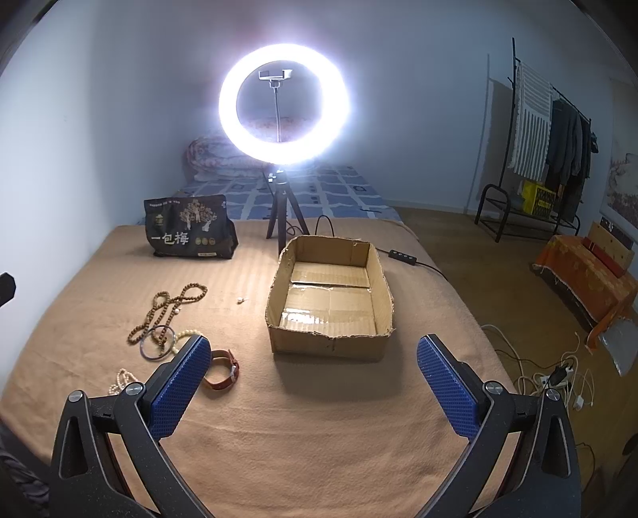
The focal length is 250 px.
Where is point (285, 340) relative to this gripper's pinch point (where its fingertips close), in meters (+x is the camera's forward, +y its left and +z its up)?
(0.176, 0.038, -0.061)

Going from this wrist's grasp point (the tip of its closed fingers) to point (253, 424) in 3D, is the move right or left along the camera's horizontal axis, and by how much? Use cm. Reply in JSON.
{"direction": "left", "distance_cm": 7.4}

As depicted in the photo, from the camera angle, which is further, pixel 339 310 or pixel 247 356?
pixel 339 310

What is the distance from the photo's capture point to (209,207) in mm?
498

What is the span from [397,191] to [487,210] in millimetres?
965

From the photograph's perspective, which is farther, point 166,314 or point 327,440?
point 166,314

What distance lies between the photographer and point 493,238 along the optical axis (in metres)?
1.507

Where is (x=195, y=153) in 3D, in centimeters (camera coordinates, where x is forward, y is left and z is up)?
(108.0, 62.3, 58.5)

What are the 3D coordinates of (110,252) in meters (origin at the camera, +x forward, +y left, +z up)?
(0.540, 0.604, 0.037)

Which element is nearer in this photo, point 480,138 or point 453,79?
point 453,79

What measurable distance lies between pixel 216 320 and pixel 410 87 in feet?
6.177

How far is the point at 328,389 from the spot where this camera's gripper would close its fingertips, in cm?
20.7

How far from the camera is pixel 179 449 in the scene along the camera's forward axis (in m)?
0.196

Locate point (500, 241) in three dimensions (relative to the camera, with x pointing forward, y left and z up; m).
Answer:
(1.472, -1.422, 0.181)

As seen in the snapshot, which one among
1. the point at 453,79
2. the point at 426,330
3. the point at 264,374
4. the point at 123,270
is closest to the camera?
the point at 264,374

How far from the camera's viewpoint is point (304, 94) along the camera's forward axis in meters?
0.395

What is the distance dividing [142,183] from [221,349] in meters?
0.852

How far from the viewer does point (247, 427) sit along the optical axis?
9.44 inches

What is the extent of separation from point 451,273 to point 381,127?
1.131 meters

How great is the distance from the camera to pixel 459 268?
46.48 inches

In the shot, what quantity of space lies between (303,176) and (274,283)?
102.0 cm

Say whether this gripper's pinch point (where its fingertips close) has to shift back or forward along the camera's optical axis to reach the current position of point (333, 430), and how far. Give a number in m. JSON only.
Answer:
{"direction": "forward", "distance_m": 0.114}

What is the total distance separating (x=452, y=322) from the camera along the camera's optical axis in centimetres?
39.4

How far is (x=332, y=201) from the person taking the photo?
94.1 cm

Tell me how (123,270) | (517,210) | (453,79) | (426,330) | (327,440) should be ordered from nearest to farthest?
1. (327,440)
2. (426,330)
3. (123,270)
4. (453,79)
5. (517,210)

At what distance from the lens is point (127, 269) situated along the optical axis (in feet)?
1.584

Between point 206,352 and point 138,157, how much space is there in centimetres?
100.4
